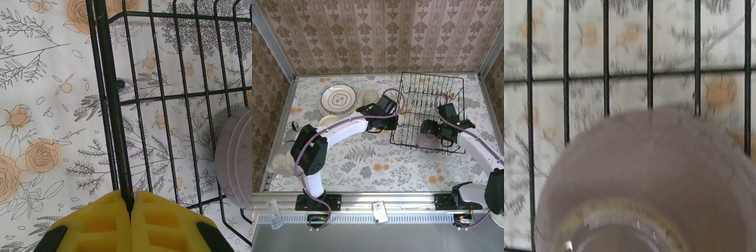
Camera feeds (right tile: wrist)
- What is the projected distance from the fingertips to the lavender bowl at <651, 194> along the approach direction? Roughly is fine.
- 2 centimetres ahead.
